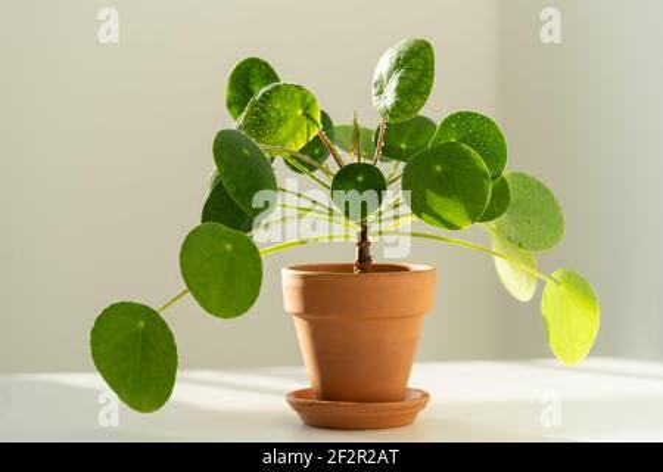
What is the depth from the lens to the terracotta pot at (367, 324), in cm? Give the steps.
Opposite edges: (282, 293), (434, 293)
Actual size across the view ≈ 10.8 cm
Size in the image = 434 - 282 = 152 px
Focal length ≈ 1680 px
Distance = focal length · actual size / size in the image = 1680 · 10.8 / 152 = 119.4 cm
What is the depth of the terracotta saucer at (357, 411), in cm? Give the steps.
Opposite edges: (285, 398), (430, 398)
Actual size across the view ≈ 10.2 cm
Size in the image = 430 - 285 = 145 px
Distance = focal length · actual size / size in the image = 1680 · 10.2 / 145 = 118.2 cm
